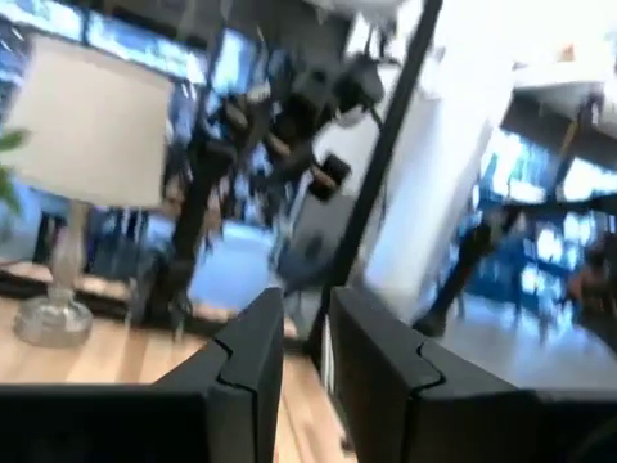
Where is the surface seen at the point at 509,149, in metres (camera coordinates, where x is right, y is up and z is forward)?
(2.157, 0.880, 4.691)

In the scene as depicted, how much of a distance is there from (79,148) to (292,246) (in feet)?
9.131

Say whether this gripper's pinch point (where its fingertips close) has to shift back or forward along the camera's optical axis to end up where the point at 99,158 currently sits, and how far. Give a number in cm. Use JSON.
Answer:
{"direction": "forward", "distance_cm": 44.5}

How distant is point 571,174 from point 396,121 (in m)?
4.827

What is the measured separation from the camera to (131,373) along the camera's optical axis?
68.0cm

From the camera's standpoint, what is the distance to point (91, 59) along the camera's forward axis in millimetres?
524

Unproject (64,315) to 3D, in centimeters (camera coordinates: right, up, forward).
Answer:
(-43.3, -15.0, 69.8)

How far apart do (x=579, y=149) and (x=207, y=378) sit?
5.608m

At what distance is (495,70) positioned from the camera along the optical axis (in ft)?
14.156

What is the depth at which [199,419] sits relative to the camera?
3.4cm

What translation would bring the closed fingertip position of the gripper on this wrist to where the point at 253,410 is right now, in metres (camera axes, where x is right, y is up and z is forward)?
(-0.007, -0.001, -0.062)

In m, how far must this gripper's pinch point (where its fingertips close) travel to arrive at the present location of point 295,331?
0.969

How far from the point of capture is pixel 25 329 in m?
0.651

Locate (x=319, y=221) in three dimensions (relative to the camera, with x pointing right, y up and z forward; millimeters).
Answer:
(76, 74, 3270)

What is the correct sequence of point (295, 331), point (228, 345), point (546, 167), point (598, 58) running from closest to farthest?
point (228, 345) < point (295, 331) < point (598, 58) < point (546, 167)

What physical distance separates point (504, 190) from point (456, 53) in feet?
5.228

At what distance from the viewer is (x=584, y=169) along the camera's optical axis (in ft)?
15.740

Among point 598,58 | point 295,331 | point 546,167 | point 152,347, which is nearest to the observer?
point 152,347

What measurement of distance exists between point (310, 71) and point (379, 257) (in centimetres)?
445.0

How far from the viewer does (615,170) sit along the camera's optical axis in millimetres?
4773

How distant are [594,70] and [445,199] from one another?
172.2cm

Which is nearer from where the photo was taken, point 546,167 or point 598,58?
point 598,58

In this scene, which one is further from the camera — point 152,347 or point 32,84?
point 152,347

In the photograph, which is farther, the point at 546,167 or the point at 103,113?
the point at 546,167

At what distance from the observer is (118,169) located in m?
0.572

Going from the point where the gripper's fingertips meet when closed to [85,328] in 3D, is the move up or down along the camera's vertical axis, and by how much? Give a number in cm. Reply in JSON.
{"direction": "down", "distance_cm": 15.3}

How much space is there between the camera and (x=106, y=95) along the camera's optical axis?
0.542m
